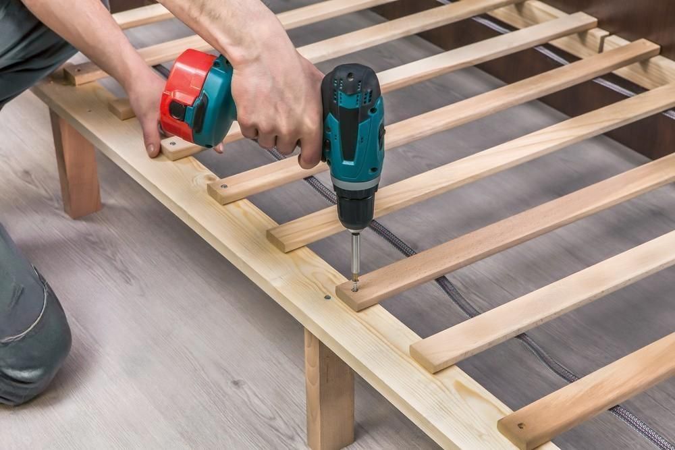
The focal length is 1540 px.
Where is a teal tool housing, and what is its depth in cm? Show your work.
Pixel: (354, 141)
Edges: (351, 64), (356, 231)
Size in the image = √((356 - 351)² + (231 - 64)²) = 167 px
Real size ≈ 15.8 cm
Distance = focal length × real size / size in the image = 1540 × 15.8 / 167 = 145.7 cm
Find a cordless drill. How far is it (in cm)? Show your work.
Pixel: (342, 128)
Edges: (168, 77), (381, 162)
Size in the image = √((381 - 168)² + (162 - 77)²) = 229 px
Real size ≈ 22.0 cm
Distance = focal length × real size / size in the image = 1540 × 22.0 / 229 = 147.9 cm
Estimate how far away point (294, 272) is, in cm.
157.7
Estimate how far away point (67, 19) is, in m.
1.657
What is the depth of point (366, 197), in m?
1.485
